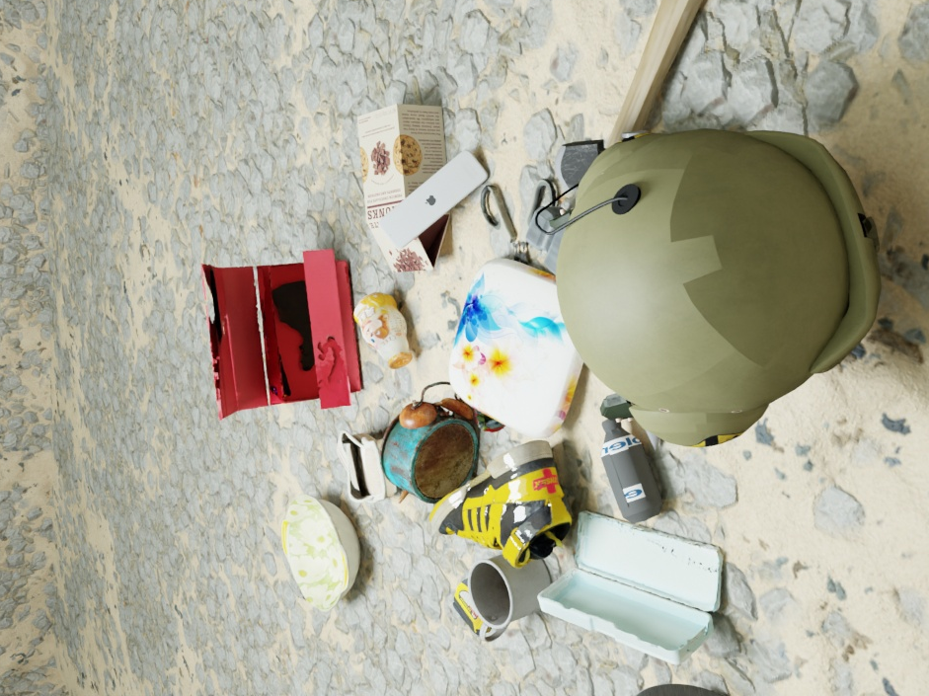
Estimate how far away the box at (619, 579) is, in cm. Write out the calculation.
Opposite edges: (575, 548), (720, 607)
Actual size across the view ≈ 16.5 cm
Size in pixels = √((720 − 575)² + (607 − 548)²) = 157 px
Focal length ≈ 910 px
Depth = focal length × actual size / size in pixels = 910 × 16.5 / 157 = 95.6 cm
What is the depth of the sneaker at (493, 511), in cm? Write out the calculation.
Opposite edges: (438, 532), (551, 447)
Actual size across the view ≈ 17.0 cm
Size in pixels = √((551 − 438)² + (532 − 447)²) = 141 px
Depth = focal length × actual size / size in pixels = 910 × 17.0 / 141 = 109.7 cm
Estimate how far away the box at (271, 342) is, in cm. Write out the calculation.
Opposite edges: (307, 250), (326, 408)
Actual size across the view ≈ 22.4 cm
Size in pixels = √((326 − 307)² + (408 − 250)²) = 159 px
Depth = focal length × actual size / size in pixels = 910 × 22.4 / 159 = 128.2 cm
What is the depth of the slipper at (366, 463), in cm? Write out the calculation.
Opposite edges: (347, 432), (367, 502)
Actual size across the view ≈ 10.5 cm
Size in pixels = √((367 − 347)² + (502 − 432)²) = 73 px
Depth = focal length × actual size / size in pixels = 910 × 10.5 / 73 = 130.9 cm
